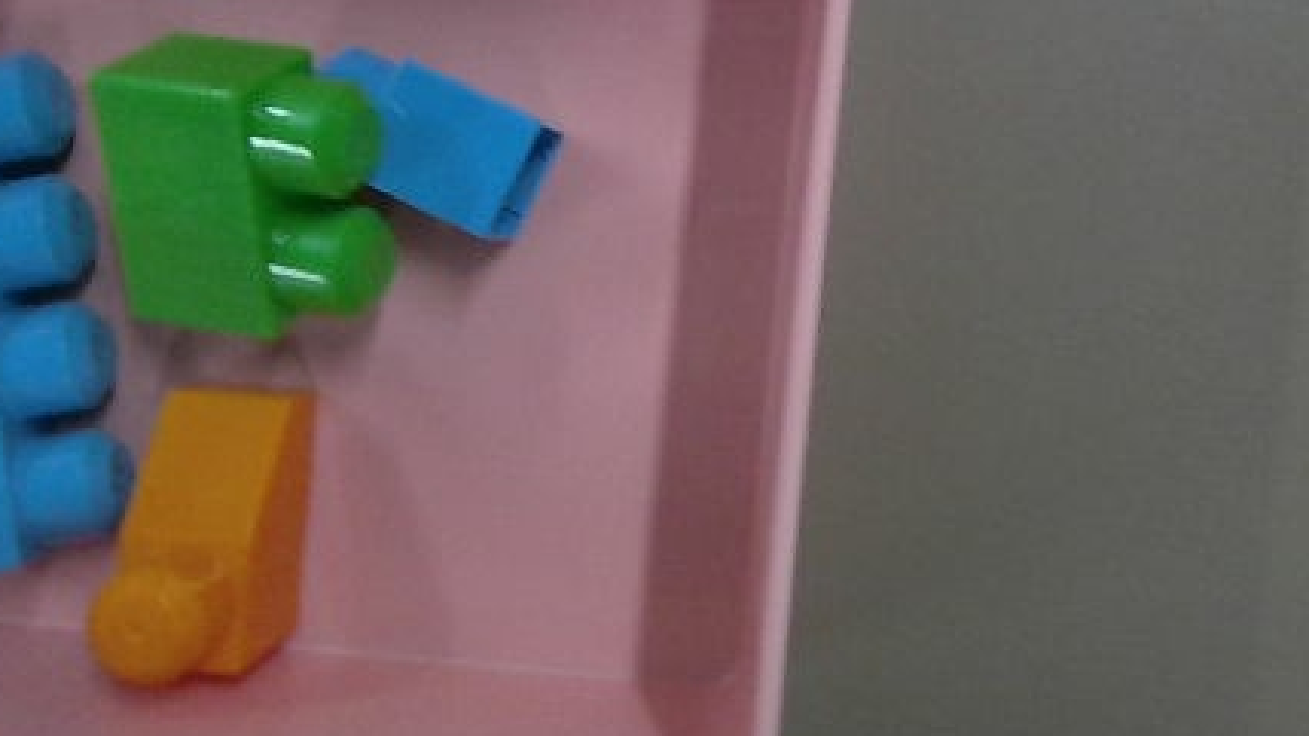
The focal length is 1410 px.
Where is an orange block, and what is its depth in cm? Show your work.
Pixel: (199, 600)
Edge pixels: (188, 674), (215, 388)
Span in pixels = √((215 − 188)² + (674 − 388)²) = 287 px
Actual span ≈ 6.7 cm
Distance from the camera = focal length × actual span / span in pixels = 1410 × 6.7 / 287 = 32.9 cm
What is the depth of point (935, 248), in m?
0.372
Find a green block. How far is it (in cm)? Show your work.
Pixel: (233, 154)
Edge pixels: (224, 41), (274, 336)
Span in pixels = √((274 − 224)² + (336 − 41)²) = 299 px
Actual span ≈ 7.1 cm
Distance from the camera = focal length × actual span / span in pixels = 1410 × 7.1 / 299 = 33.5 cm
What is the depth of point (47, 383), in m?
0.344
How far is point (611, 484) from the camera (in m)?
0.366
